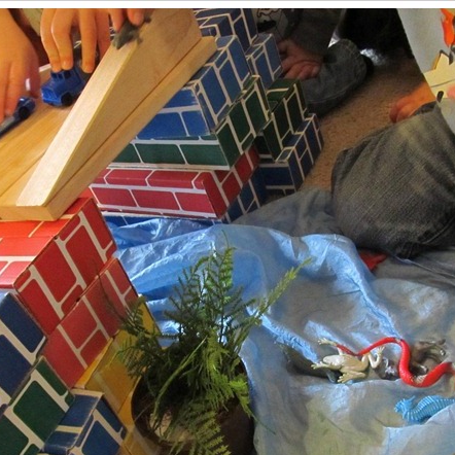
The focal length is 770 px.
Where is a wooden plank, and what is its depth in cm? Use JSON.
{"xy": [107, 146], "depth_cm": 74.4}
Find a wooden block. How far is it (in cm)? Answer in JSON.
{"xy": [112, 111], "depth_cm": 75.1}
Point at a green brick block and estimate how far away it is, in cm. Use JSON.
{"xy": [15, 441], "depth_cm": 64.0}
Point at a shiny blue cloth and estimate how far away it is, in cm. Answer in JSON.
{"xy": [360, 416], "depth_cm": 75.6}
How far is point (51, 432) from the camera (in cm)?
68.1
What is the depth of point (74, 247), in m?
0.68
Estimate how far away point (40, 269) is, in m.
0.64
